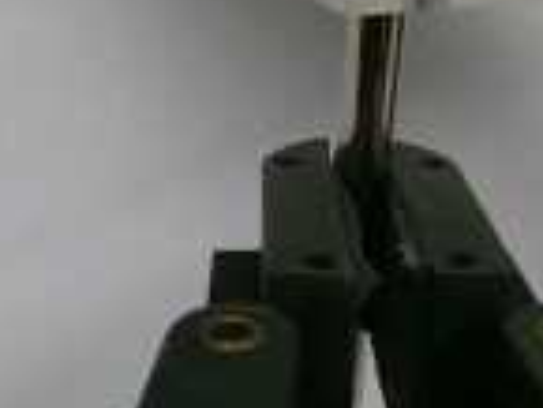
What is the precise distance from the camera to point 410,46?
0.303 metres

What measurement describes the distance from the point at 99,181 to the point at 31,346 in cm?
5.5

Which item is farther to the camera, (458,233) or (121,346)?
(121,346)

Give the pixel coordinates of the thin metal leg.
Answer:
[376,91]

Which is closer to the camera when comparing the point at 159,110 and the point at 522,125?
the point at 159,110

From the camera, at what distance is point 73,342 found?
0.199 m

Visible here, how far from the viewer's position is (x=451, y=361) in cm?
8.0

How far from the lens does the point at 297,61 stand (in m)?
0.285

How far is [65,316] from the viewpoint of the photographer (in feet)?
0.666

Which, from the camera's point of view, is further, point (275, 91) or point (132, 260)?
point (275, 91)

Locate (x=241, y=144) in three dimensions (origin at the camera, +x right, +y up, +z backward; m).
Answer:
(-0.009, 0.019, -0.254)

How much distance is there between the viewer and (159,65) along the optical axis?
0.268m

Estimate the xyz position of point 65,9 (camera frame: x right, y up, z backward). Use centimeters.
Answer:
(-6.9, 6.5, -27.5)

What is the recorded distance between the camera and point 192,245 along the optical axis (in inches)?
8.85

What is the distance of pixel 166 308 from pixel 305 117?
88 mm

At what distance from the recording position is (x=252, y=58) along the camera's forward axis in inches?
11.04

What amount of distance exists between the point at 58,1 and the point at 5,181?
8.0 cm

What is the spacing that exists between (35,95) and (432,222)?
187 mm
